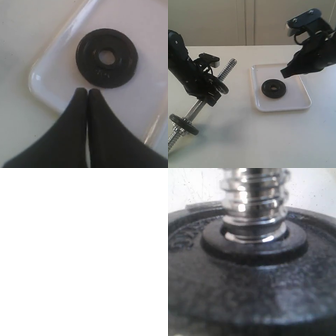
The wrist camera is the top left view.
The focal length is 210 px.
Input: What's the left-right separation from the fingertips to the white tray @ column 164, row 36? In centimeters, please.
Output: 12cm to the right
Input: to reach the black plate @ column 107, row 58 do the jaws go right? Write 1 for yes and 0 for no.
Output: 1
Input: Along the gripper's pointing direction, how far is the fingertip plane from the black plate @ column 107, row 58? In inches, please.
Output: approx. 8in
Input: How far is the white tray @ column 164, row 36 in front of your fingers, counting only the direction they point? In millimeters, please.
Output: approx. 229mm
